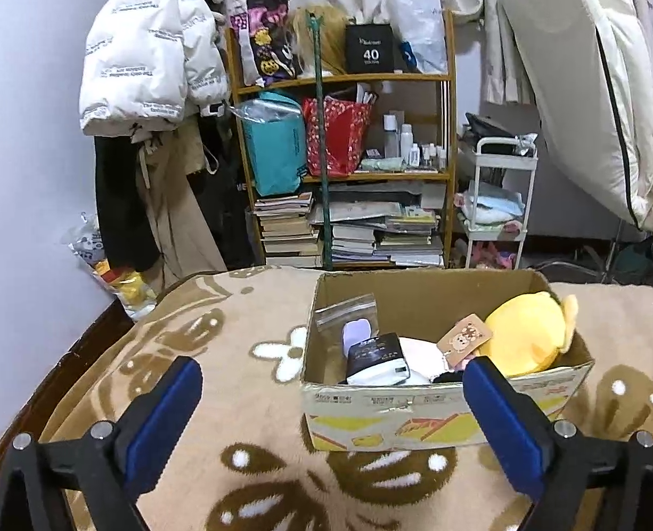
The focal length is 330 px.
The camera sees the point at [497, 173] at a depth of 1013 mm.
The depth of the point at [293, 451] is 276 mm.
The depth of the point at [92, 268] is 921 mm.
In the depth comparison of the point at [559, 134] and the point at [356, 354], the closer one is the point at [356, 354].
